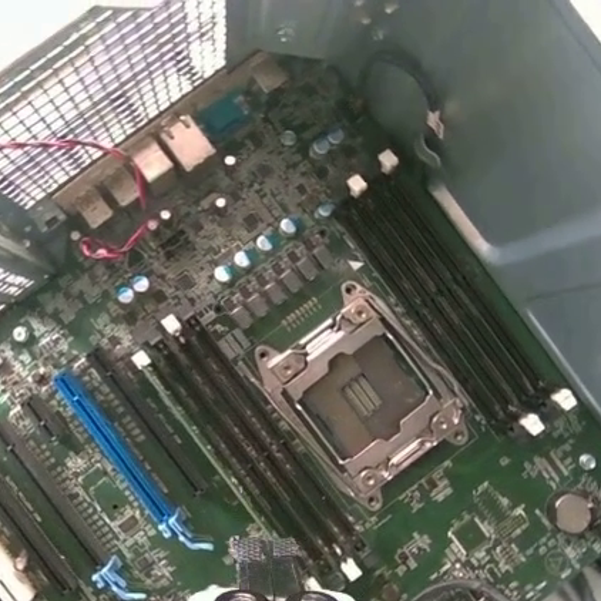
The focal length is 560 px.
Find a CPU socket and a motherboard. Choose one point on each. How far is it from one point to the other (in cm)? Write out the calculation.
CPU socket: at (370, 402), depth ≈ 28.9 cm
Motherboard: at (301, 366), depth ≈ 28.6 cm
Gap in the image plane ≈ 4.1 cm
Depth gap = 28.9 - 28.6 = 0.3 cm
Total distance = √(gap in the image plane² + depth gap²) = √(4.1² + 0.3²) = 4.1 cm
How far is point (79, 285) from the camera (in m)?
0.288
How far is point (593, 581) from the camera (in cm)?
30.7
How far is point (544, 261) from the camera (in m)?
0.247
